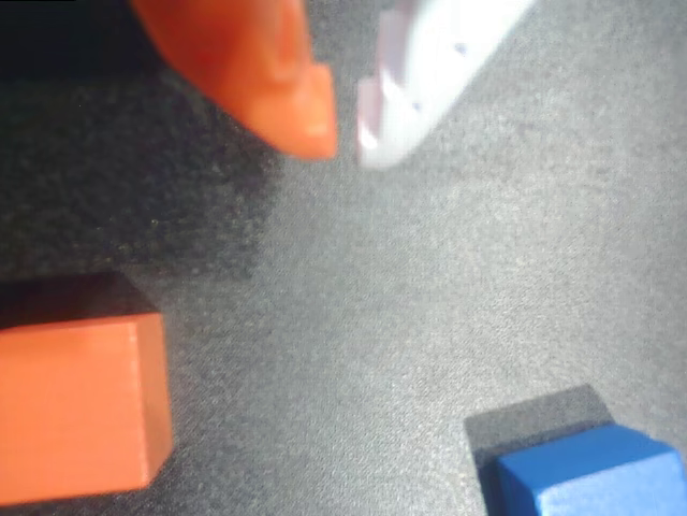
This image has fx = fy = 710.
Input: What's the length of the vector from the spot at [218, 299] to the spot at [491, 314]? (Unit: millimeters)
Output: That's roughly 59 mm.
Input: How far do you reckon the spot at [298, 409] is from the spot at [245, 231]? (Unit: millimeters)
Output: I get 39 mm.
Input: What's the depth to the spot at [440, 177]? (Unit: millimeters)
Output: The camera is 153 mm from the spot at [440, 177].
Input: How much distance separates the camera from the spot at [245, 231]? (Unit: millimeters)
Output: It's 148 mm away.
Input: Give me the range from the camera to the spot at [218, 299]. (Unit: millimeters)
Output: 147 mm.
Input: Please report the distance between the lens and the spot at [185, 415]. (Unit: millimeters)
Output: Maybe 145 mm.
